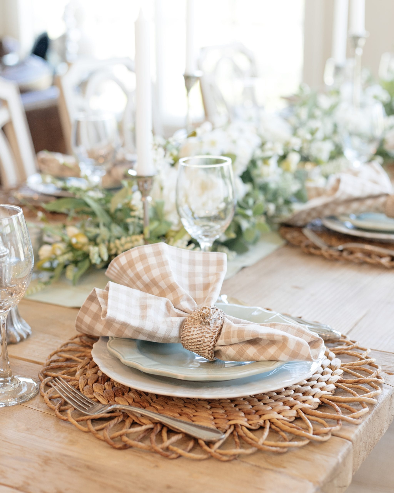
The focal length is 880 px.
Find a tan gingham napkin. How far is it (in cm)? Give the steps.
Position in the image: (174, 298)
Opposite edges: (95, 288), (321, 345)
Apparent size = √((321 − 95)² + (345 − 288)²) = 233 px
Actual size ≈ 28.0 cm
Distance from the camera = focal length × actual size / apparent size = 880 × 28.0 / 233 = 105.8 cm
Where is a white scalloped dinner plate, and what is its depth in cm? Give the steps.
Position in the image: (209, 387)
Opposite edges: (105, 373), (320, 362)
Apparent size = √((320 − 105)² + (373 − 362)²) = 215 px
Actual size ≈ 24.1 cm
Distance from the camera = focal length × actual size / apparent size = 880 × 24.1 / 215 = 98.6 cm
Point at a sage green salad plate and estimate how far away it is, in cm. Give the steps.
Position in the image: (189, 360)
Opposite edges: (121, 362), (290, 322)
Apparent size = √((290 − 121)² + (362 − 322)²) = 174 px
Actual size ≈ 19.9 cm
Distance from the camera = focal length × actual size / apparent size = 880 × 19.9 / 174 = 100.6 cm
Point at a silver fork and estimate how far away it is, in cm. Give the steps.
Position in the image: (101, 409)
Opposite edges: (49, 384), (222, 437)
Apparent size = √((222 − 49)² + (437 − 384)²) = 181 px
Actual size ≈ 19.7 cm
Distance from the camera = focal length × actual size / apparent size = 880 × 19.7 / 181 = 95.8 cm
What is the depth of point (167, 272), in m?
1.10
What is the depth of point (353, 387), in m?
1.02
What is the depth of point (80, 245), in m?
1.38
